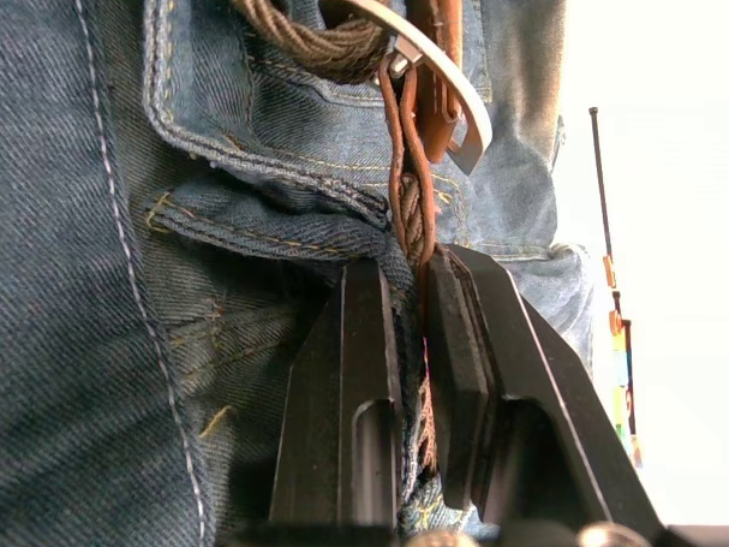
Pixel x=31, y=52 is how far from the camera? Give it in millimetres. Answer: Somewhere near 77 millimetres.
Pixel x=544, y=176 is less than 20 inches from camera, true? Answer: Yes
